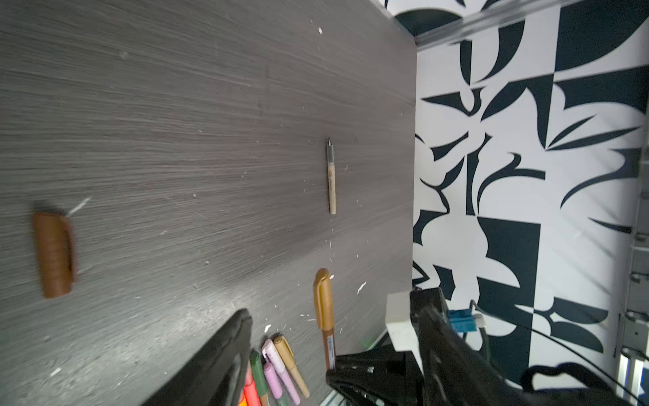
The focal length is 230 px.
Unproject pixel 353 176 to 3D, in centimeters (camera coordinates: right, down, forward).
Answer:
(4.6, -3.6, 45.0)

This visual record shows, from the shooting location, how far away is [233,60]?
0.854 ft

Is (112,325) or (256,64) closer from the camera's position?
(112,325)

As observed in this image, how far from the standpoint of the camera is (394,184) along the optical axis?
59.2 cm

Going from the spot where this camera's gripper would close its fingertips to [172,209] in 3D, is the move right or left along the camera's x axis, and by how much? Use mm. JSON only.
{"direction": "left", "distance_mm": 156}

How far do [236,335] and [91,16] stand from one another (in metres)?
0.252

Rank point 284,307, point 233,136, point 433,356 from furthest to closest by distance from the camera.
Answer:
point 284,307 > point 233,136 > point 433,356

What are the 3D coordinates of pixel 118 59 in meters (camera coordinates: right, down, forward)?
(-0.177, -0.106, 0.189)

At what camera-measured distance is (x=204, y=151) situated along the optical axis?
0.242 meters

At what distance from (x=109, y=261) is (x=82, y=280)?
0.019m

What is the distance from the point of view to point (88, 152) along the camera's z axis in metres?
0.179

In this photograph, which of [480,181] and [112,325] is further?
[480,181]

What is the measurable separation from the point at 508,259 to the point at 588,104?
0.369m

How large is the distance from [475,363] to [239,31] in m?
0.333

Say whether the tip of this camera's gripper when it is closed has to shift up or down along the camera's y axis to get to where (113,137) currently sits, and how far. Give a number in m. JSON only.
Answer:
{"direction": "up", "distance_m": 0.096}

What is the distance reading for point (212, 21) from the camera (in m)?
0.241

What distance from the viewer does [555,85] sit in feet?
1.678

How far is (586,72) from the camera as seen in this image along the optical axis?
47.9cm

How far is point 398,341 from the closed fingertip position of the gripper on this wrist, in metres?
0.106

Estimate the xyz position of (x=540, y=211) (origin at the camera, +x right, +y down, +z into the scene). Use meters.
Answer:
(0.510, 0.037, 0.549)

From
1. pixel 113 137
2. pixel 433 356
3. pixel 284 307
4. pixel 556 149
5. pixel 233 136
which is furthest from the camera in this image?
pixel 556 149

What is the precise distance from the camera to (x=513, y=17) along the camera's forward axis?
54.3 centimetres

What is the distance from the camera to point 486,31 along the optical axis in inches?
23.04

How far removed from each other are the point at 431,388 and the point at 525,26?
2.498ft

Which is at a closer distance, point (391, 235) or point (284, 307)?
point (284, 307)

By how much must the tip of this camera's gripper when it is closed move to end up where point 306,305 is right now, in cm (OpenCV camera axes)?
(-3.9, 11.8, 27.6)

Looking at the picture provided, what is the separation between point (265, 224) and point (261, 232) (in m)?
0.012
